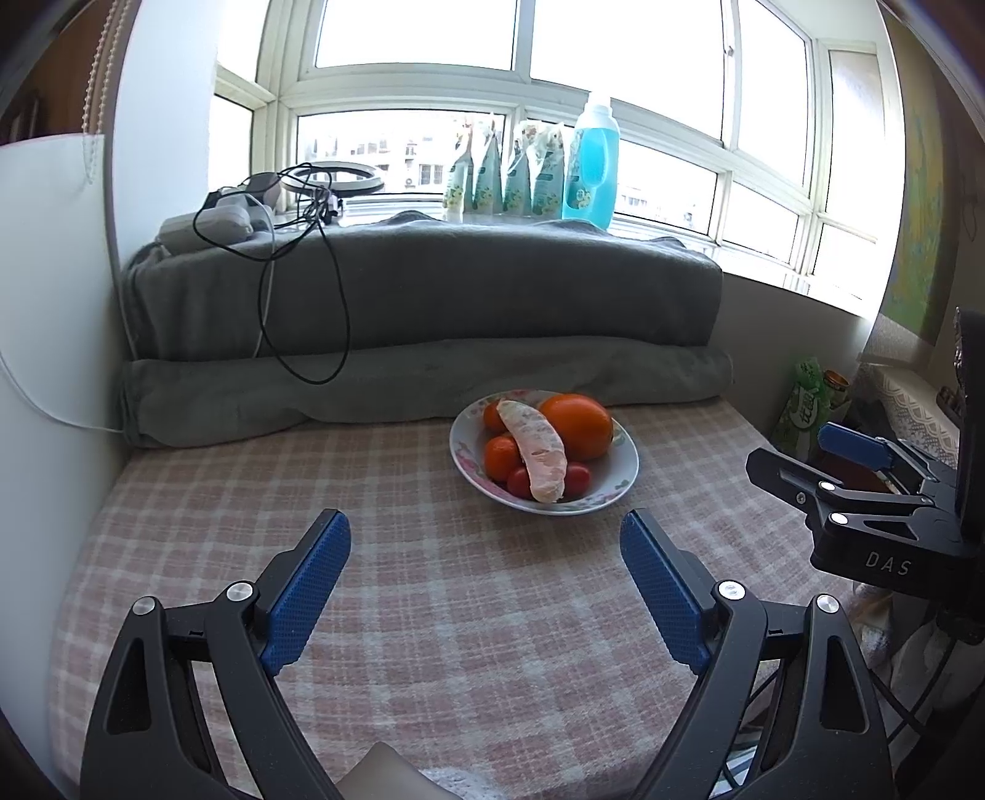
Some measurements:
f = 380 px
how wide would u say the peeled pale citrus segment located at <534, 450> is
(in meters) 0.038
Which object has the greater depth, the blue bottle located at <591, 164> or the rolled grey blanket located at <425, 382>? blue bottle
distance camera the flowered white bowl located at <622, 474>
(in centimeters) 32.5
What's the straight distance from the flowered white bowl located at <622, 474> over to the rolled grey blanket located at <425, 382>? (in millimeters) 220
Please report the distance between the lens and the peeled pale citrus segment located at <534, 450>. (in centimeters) 31.4
